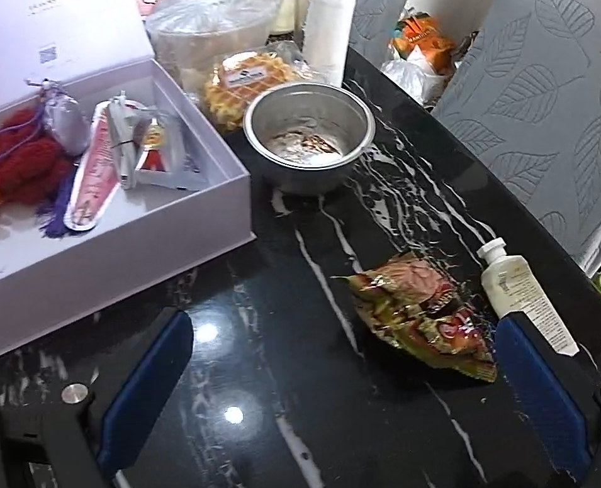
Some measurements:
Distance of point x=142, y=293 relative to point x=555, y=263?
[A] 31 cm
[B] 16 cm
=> A
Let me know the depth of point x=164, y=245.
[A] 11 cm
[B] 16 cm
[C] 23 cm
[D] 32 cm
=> C
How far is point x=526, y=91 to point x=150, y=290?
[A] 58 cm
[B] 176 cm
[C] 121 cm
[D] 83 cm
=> A
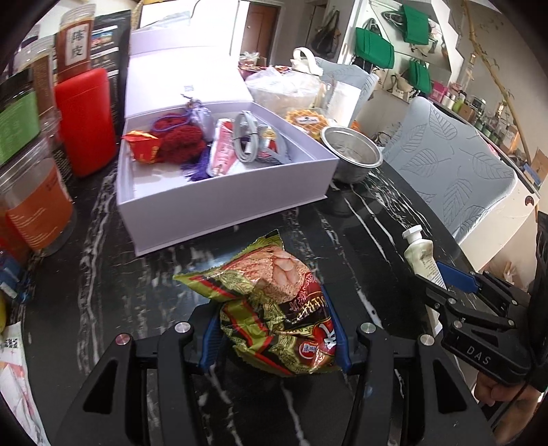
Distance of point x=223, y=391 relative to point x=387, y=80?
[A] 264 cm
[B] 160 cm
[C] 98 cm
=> A
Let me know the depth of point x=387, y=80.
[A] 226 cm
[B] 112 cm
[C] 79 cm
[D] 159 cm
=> D
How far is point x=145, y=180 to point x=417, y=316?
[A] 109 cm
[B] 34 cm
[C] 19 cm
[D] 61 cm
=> B
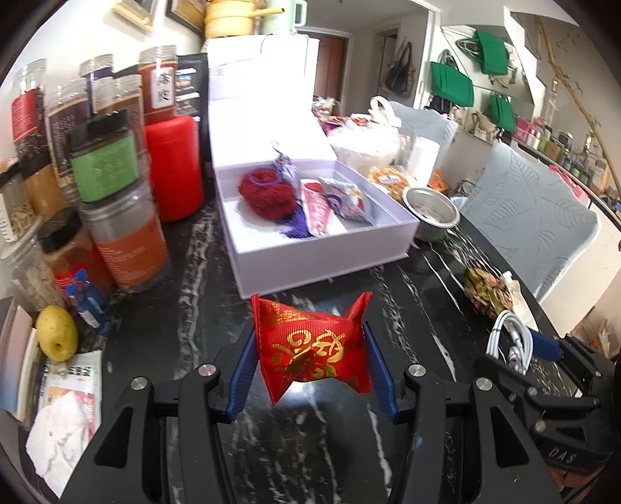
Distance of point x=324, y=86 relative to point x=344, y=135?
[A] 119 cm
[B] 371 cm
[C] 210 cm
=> B
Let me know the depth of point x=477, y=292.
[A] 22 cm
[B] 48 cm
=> A
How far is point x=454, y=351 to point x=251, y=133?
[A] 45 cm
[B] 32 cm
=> A
